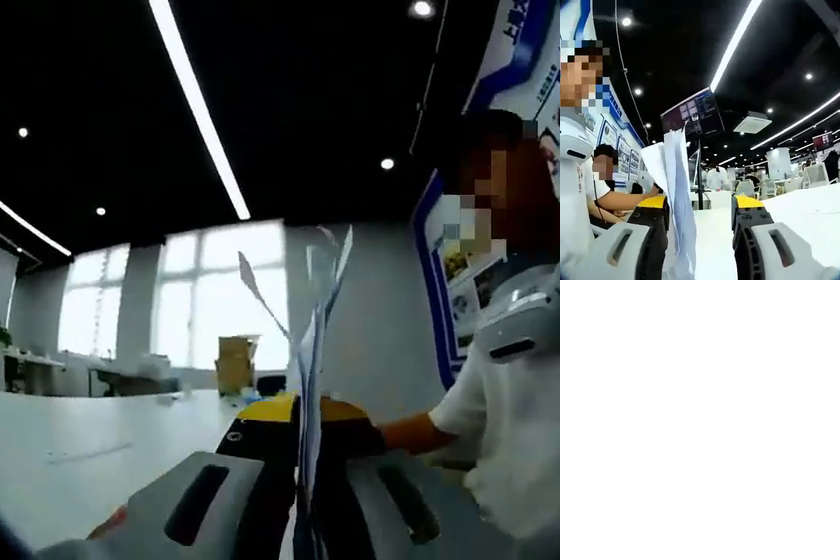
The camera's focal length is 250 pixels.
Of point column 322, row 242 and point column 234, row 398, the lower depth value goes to point column 234, row 398.
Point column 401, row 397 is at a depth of 2.1m.
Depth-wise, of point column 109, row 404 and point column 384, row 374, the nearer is point column 109, row 404.
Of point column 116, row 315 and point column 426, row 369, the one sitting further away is point column 116, row 315.
